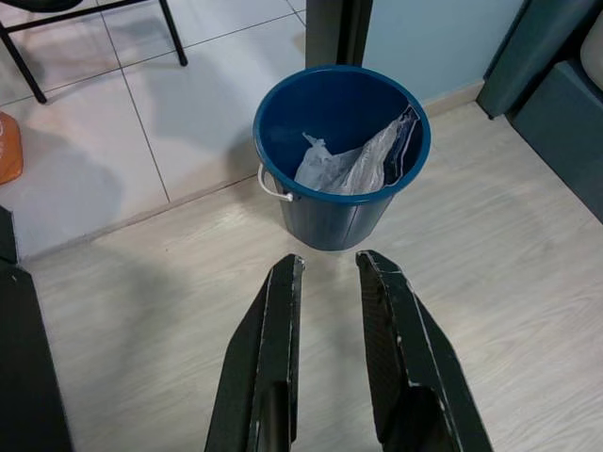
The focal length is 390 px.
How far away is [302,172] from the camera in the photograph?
2.770 feet

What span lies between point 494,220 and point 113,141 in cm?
96.9

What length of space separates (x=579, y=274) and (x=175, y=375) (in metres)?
0.88

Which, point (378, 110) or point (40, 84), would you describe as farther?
point (40, 84)

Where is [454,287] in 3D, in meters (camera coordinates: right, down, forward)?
(0.323, 0.136, 0.826)

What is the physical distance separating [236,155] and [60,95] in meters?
0.55

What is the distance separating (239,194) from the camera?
3.042 feet

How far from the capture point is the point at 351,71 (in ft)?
2.33

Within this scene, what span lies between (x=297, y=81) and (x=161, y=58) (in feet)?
2.13

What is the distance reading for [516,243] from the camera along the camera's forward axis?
867 millimetres

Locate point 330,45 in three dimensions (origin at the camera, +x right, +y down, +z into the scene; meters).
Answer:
(0.050, -0.352, 0.752)

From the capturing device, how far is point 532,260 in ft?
2.79

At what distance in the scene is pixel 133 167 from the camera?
96.1 cm

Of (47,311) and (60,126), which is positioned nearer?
(47,311)

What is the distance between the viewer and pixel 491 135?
1.00 metres

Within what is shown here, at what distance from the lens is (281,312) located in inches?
3.08
